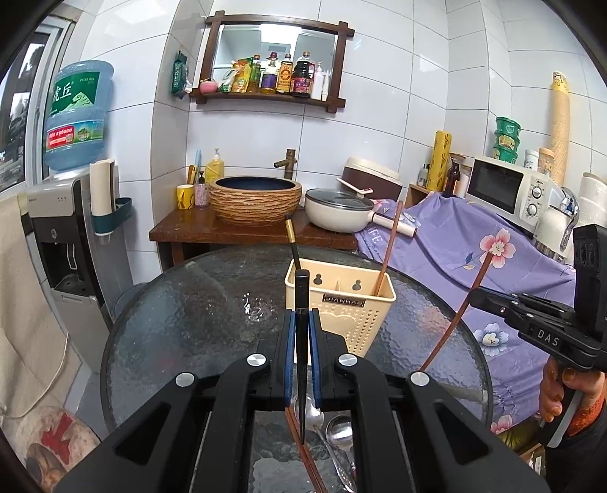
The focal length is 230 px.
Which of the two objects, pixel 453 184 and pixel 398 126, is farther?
pixel 398 126

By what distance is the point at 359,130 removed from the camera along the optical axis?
1112 mm

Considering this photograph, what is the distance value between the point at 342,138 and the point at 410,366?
1.128 meters

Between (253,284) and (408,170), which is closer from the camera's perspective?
(253,284)

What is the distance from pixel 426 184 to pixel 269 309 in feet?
3.886

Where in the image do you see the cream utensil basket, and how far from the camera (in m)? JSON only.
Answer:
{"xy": [353, 315], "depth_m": 0.293}

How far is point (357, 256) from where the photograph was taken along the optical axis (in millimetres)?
750

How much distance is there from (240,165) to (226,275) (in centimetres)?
76.6

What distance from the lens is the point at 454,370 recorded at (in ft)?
1.119

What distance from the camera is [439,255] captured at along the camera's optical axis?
2.642ft

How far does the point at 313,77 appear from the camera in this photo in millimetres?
877

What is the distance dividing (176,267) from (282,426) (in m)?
0.477

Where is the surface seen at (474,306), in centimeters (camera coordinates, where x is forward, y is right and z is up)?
(16.9, 15.9, -4.8)

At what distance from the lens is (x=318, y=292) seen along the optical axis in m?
0.281

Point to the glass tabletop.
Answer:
(190, 322)

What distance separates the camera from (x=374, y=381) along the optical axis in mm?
63

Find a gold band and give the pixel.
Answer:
[291, 240]

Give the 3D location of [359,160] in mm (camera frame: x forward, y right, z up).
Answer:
(1011, 263, 446)

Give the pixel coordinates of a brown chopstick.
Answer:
[459,315]

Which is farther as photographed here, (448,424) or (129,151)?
(129,151)

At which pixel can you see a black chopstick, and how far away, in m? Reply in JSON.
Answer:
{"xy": [302, 341], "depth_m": 0.119}

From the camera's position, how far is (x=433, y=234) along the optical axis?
0.889 m
